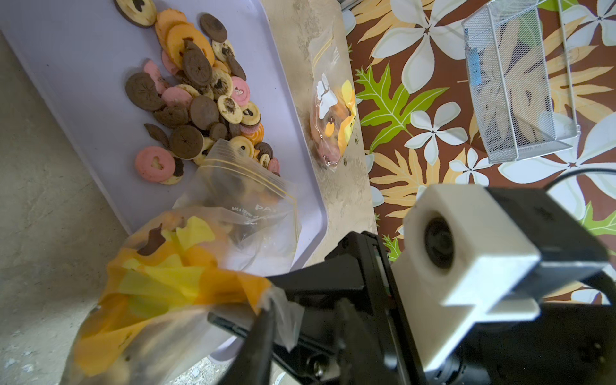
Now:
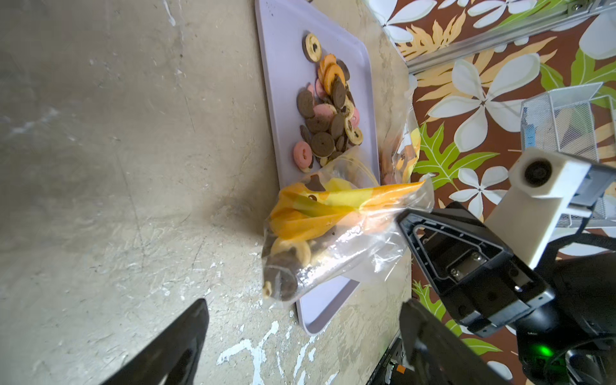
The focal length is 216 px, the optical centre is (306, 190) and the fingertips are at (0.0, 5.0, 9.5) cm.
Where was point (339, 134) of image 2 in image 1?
[211, 122]
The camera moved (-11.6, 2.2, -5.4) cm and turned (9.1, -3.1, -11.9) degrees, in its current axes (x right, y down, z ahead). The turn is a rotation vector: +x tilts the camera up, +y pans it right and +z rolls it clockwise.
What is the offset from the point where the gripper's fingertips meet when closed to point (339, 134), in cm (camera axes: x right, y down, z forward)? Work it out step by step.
Same point in image 1: (211, 122)
Lens distortion: small
Without the rotation = (211, 122) rotated by (-9.1, 3.1, 11.9) degrees = (240, 143)
Disparity in x = 240 - 339 = -99 px
Pixels from centre = 240 - 306 = -66 px
Depth = (focal length * move right - pixels from centre * move ahead) / disparity = (216 * (-11.6) - (-66) * (-5.4)) / (-99) = (-2505.6 - 356.4) / (-99) = -2862 / (-99) = 28.9 cm
Right of the camera: about 4.4 cm
Down from the camera: about -7.0 cm
From the fingertips = (right, down, depth) - fingertips = (4.4, -7.0, 28.9) - (0.0, 5.0, 9.5) = (4.4, -12.0, 19.4) cm
If I closed now, would that point be between the fingertips? no
